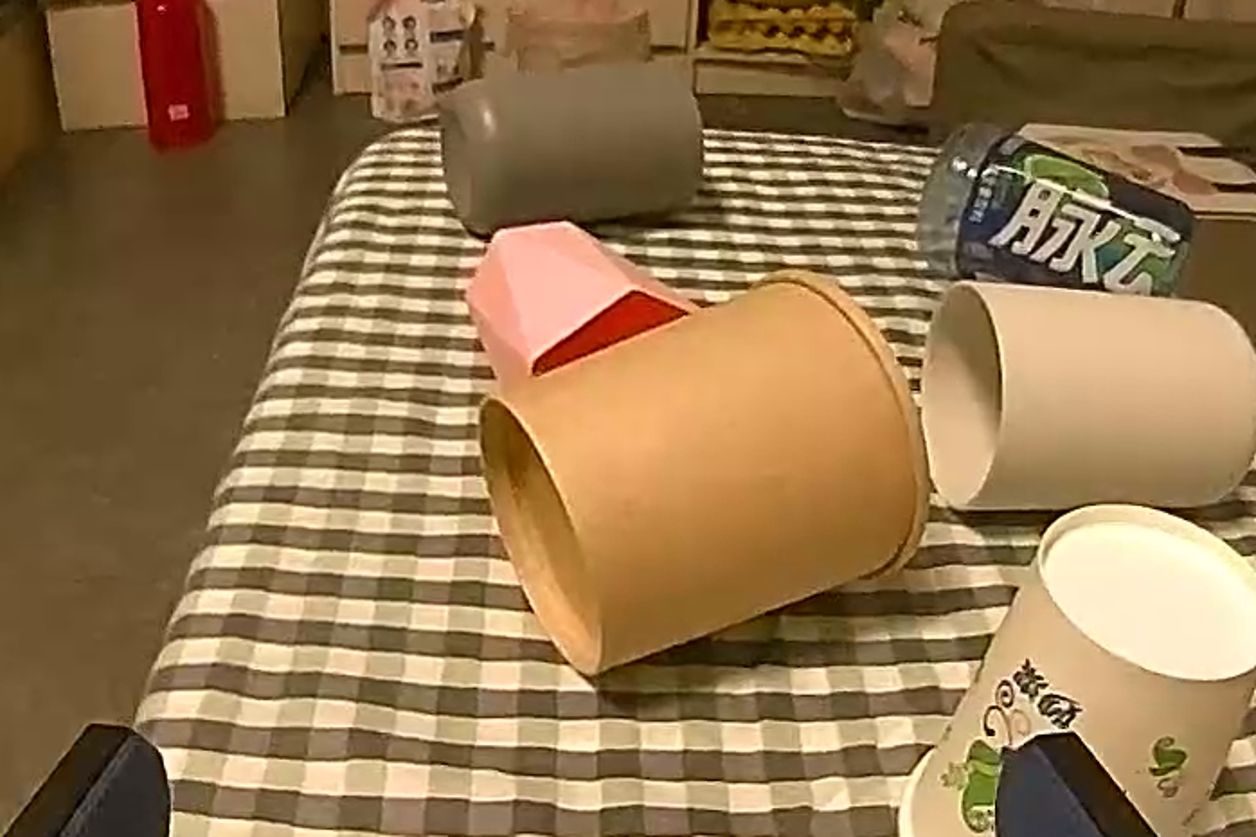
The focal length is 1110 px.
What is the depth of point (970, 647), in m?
0.284
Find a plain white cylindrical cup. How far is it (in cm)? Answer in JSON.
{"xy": [1055, 395], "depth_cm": 29.2}
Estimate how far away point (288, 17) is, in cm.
188.7
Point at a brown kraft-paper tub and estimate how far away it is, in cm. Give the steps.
Position in the image: (726, 467)
Opposite edges: (653, 331), (766, 613)
Apparent span = sqrt((766 - 653)^2 + (613 - 331)^2) = 304 px
Actual span: about 7.1 cm
Depth = focal length * actual span / apparent span = 1110 * 7.1 / 304 = 25.9 cm
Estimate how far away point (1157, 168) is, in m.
1.097
